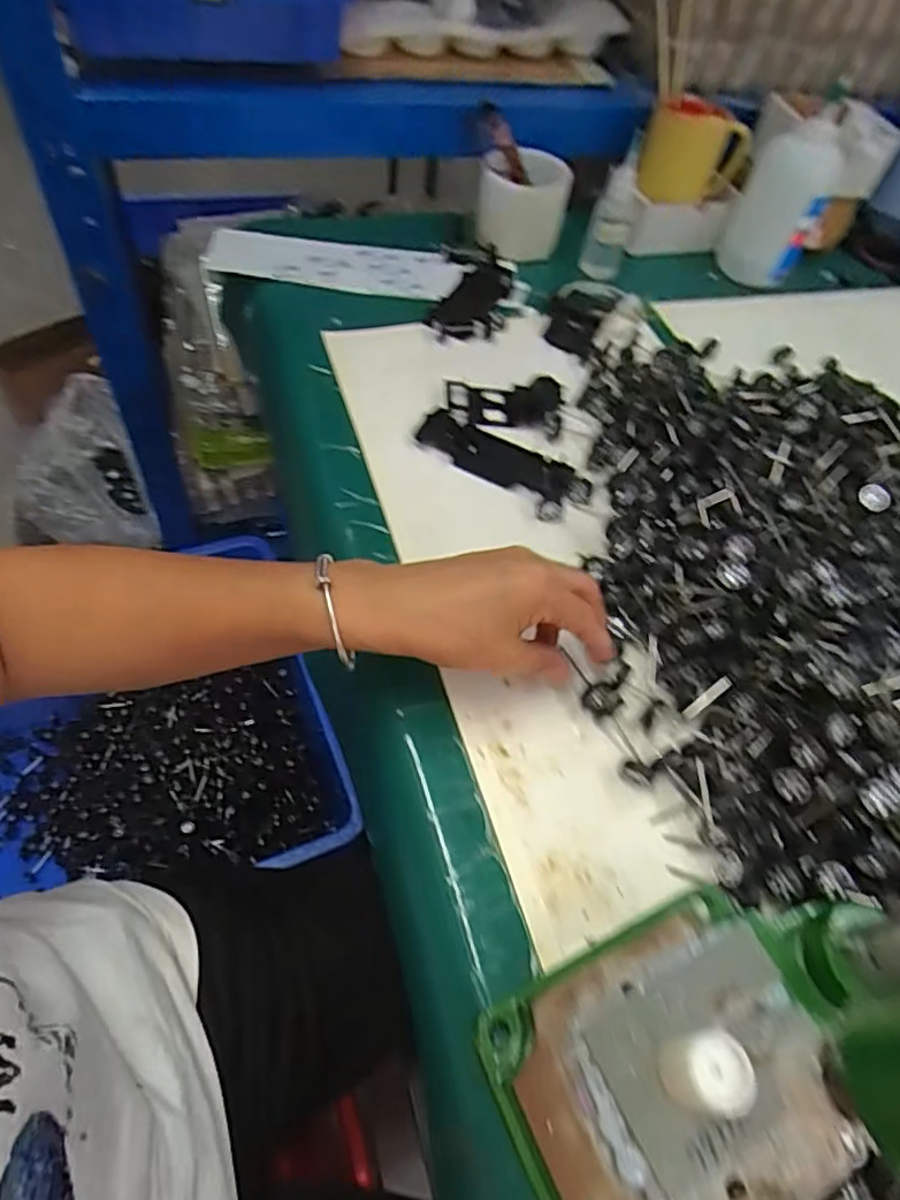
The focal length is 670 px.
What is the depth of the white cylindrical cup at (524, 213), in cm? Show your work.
Edge pixels: (524, 147), (524, 263)
Real size ≈ 11.6 cm
Size in the image = 263 - 147 = 116 px
Depth = focal length · real size / size in the image = 670 · 11.6 / 116 = 67.0 cm
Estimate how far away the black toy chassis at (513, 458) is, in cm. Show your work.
Edge pixels: (430, 412), (585, 505)
Real size ≈ 13.8 cm
Size in the image = √((585 - 430)² + (505 - 412)²) = 181 px
Depth = focal length · real size / size in the image = 670 · 13.8 / 181 = 51.1 cm
